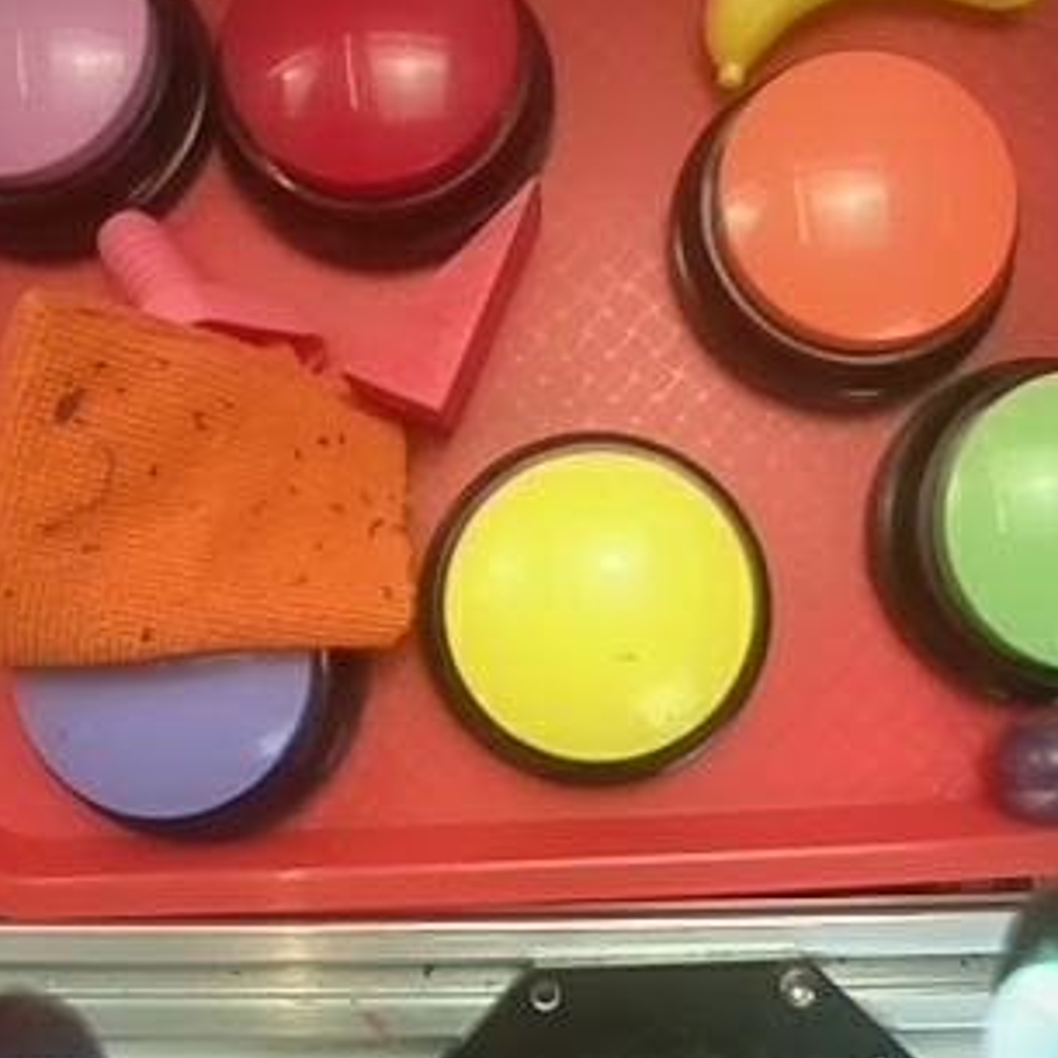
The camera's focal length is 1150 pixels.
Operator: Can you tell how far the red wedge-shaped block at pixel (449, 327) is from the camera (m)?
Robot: Approximately 0.287 m
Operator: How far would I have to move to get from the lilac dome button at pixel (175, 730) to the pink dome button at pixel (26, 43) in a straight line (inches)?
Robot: Approximately 7.3 in
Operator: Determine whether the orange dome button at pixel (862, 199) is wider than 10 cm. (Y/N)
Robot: N
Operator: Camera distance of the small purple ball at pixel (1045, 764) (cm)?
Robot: Approximately 28.8 cm
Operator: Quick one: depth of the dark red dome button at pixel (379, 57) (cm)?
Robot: Approximately 28.0 cm
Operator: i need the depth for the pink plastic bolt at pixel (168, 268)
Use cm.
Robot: Approximately 29.7 cm
